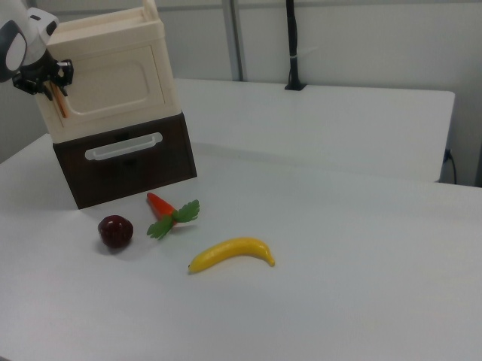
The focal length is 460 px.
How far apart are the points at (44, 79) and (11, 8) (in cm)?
23.9
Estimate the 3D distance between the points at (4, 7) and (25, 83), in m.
0.27
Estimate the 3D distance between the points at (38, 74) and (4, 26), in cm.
18.2
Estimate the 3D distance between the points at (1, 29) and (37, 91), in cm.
28.6
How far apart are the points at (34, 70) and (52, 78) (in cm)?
7.3
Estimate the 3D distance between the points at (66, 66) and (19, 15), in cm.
20.3
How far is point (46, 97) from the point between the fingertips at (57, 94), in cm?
2.8
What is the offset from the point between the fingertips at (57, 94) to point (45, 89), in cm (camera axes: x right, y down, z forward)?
-1.4, -0.4, -3.6
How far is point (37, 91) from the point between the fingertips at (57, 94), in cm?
5.5
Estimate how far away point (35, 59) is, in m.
0.93
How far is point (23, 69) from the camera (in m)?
0.96
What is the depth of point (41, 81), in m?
1.04
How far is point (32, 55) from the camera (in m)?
0.92
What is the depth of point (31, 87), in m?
1.06
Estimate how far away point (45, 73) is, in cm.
98.8
